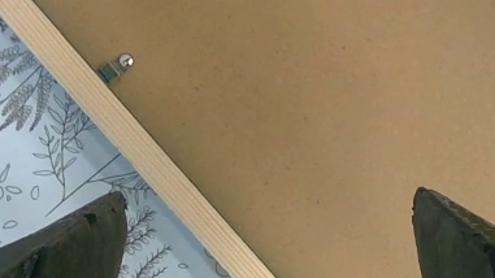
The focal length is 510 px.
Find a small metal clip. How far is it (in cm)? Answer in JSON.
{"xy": [125, 61], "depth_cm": 23.5}
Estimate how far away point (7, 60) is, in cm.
23.4
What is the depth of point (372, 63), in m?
0.258
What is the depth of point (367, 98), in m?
0.257
